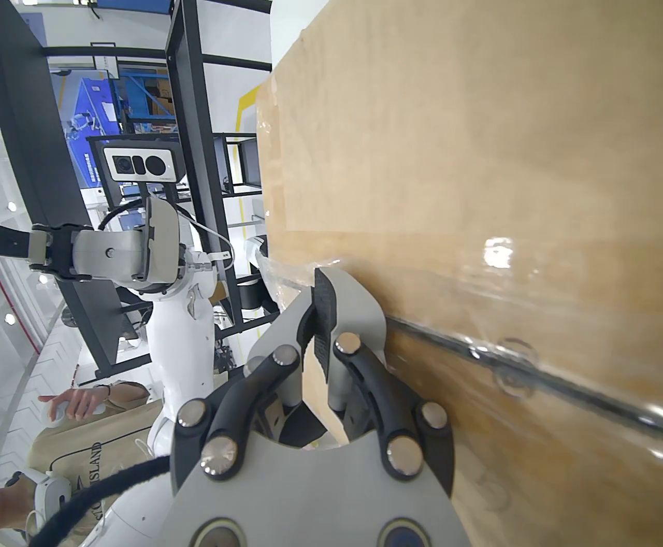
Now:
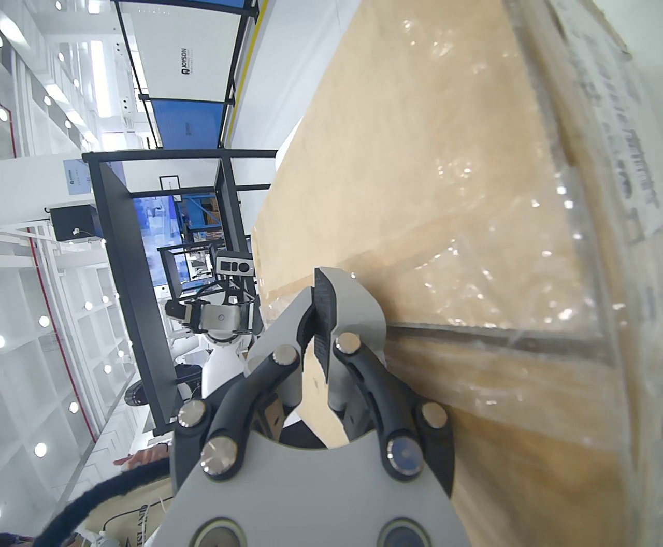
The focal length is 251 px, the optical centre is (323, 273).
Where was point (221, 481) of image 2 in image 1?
on the gripper
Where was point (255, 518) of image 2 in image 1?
on the gripper
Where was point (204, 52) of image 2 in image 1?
out of view
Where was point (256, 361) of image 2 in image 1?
on the gripper
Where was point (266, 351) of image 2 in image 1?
on the gripper
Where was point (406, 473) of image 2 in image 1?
on the gripper
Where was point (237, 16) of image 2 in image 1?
out of view
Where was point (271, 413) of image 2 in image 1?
on the gripper
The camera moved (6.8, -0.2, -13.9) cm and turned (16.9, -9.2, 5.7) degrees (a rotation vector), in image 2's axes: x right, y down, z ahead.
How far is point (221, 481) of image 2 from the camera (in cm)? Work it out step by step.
Same point in image 1: it moves with the camera, so can't triangulate
Depth by eye ~ 5.3 cm
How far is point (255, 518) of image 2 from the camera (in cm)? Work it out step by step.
Same point in image 1: it moves with the camera, so can't triangulate
Depth by eye ~ 4.7 cm
